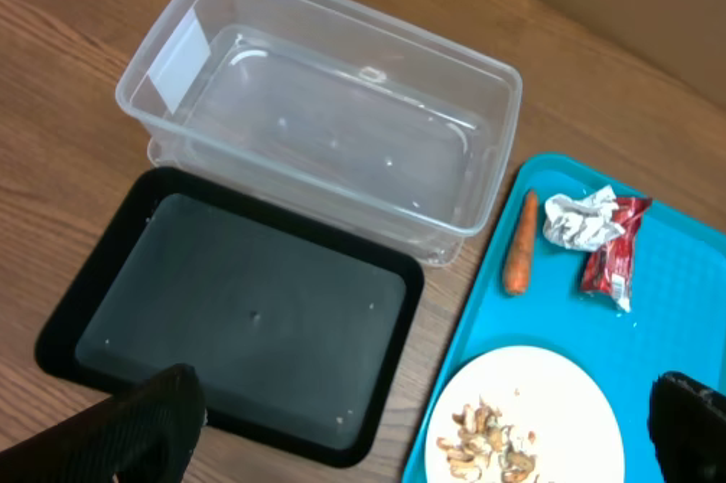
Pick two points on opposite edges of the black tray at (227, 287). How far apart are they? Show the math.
True size: about 27.5 cm
Edges: (86, 263), (396, 363)
Size in pixels = sqrt((396 - 86)^2 + (363 - 263)^2) = 326 px
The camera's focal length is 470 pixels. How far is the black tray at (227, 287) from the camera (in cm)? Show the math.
Distance from the camera = focal length * true size / size in pixels = 470 * 27.5 / 326 = 39.6 cm
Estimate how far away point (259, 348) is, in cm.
41.4
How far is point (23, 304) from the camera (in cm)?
38.5
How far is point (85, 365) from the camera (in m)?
0.382
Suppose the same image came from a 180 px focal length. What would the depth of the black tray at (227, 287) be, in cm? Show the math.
Distance from the camera = focal length * true size / size in pixels = 180 * 27.5 / 326 = 15.2 cm
